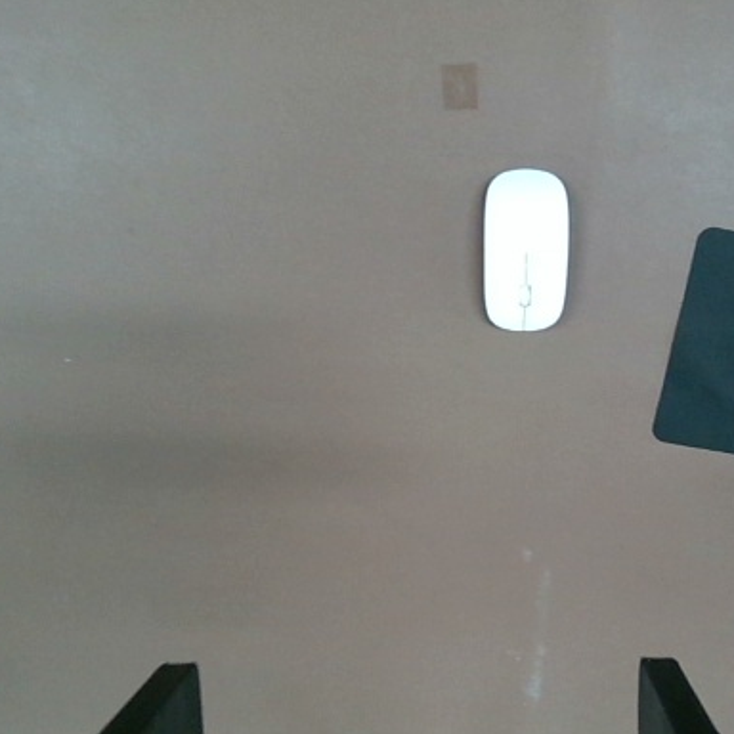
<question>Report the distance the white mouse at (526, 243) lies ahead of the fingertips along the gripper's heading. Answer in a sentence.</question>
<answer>That'd be 36.6 centimeters.</answer>
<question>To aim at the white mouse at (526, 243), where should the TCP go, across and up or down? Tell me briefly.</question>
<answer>4.9 centimeters to the right and 13.6 centimeters up.</answer>
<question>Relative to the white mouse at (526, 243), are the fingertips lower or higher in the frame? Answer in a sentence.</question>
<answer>In the frame, the fingertips appear lower than the white mouse at (526, 243).</answer>
